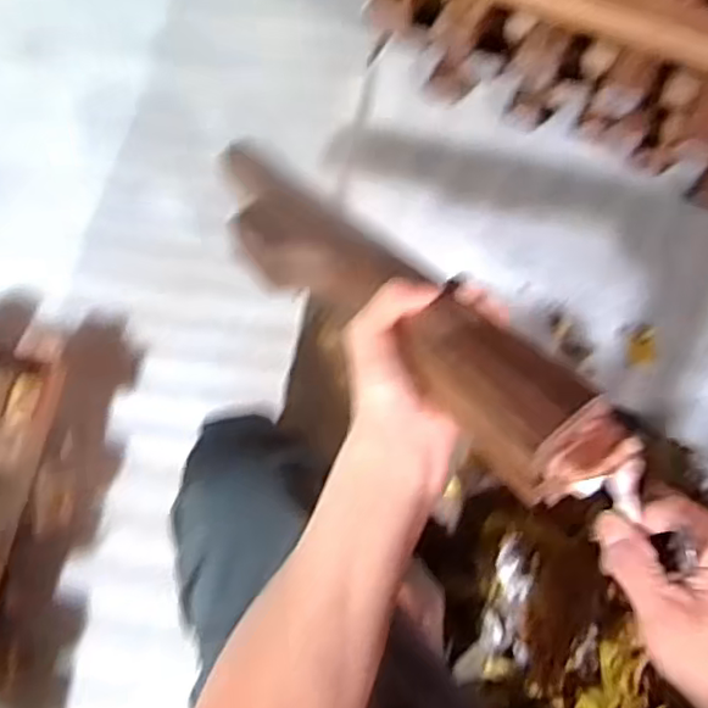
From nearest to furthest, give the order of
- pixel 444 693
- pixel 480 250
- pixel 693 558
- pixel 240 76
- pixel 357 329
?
pixel 693 558 → pixel 357 329 → pixel 444 693 → pixel 480 250 → pixel 240 76

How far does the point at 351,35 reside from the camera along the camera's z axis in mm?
1007

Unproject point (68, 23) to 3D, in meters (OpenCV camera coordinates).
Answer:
(-0.404, -0.472, 1.096)

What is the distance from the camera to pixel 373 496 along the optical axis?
1.504 ft

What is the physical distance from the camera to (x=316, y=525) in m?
0.47

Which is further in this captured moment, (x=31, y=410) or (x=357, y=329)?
(x=31, y=410)

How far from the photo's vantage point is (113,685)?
2.631 feet

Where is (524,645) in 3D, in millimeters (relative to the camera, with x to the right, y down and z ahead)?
(201, 339, 880)

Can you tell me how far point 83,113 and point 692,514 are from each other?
37.94 inches

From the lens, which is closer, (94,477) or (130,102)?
(94,477)

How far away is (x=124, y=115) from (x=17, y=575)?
0.60 metres

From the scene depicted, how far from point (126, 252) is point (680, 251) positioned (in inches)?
26.66

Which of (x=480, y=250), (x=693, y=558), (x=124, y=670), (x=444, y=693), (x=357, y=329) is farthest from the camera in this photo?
(x=480, y=250)

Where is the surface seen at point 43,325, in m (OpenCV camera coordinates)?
(-0.343, -0.033, 0.872)

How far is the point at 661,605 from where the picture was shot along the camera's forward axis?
0.40m

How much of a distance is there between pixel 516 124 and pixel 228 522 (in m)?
0.66

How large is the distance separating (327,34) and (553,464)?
0.82 metres

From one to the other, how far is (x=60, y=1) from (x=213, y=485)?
90.5 cm

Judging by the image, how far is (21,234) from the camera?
1.01 meters

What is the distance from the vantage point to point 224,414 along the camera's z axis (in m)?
0.59

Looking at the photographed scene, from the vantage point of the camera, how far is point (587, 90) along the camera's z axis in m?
0.81

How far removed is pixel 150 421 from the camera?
87.0 cm

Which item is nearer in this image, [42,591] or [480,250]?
[42,591]
